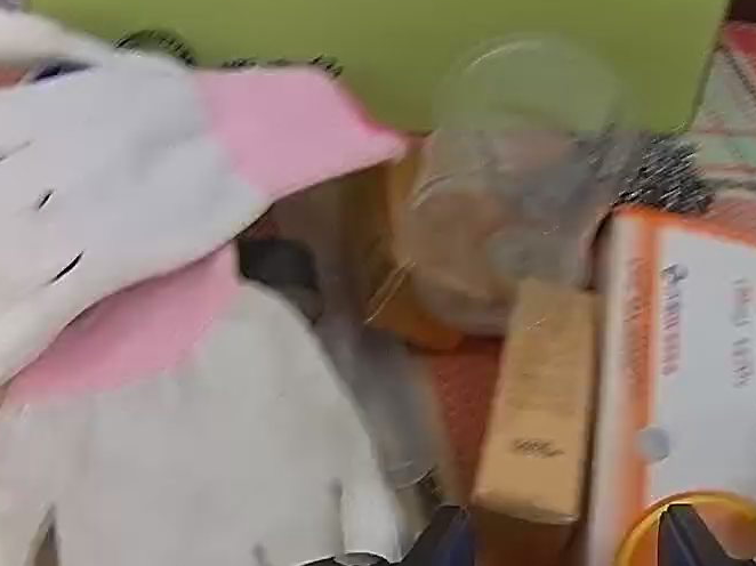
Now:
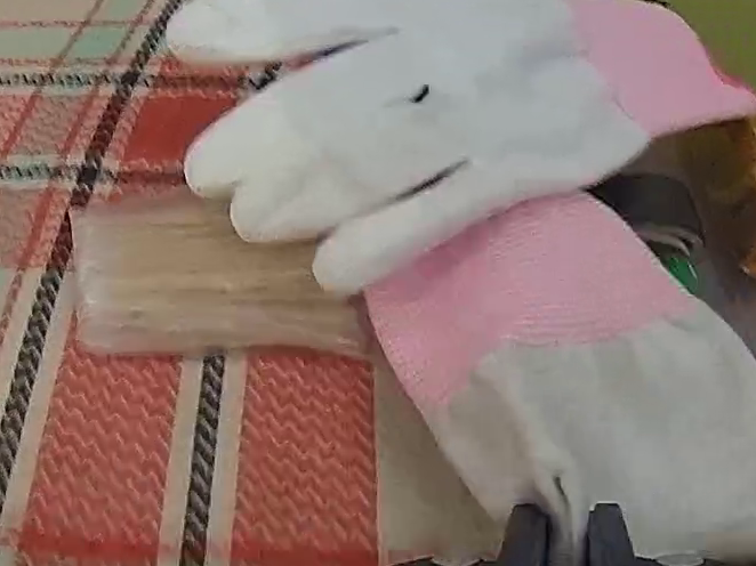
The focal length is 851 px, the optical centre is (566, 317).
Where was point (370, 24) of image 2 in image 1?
[9, 140]
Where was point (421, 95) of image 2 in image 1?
[45, 200]
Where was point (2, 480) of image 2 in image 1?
out of view
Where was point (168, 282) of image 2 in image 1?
out of view
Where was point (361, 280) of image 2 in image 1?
out of view
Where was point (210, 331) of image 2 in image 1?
out of view
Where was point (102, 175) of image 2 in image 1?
out of view
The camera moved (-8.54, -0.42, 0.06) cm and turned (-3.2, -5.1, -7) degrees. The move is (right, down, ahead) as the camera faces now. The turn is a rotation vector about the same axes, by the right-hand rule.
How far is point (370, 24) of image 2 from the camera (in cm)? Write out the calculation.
Same point in image 1: (9, 140)
Lens distortion: too large to triangulate
Estimated depth ≈ 21.1 cm
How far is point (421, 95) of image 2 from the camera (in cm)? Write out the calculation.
Same point in image 1: (45, 200)
Lens distortion: too large to triangulate
Estimated depth ≈ 20.8 cm
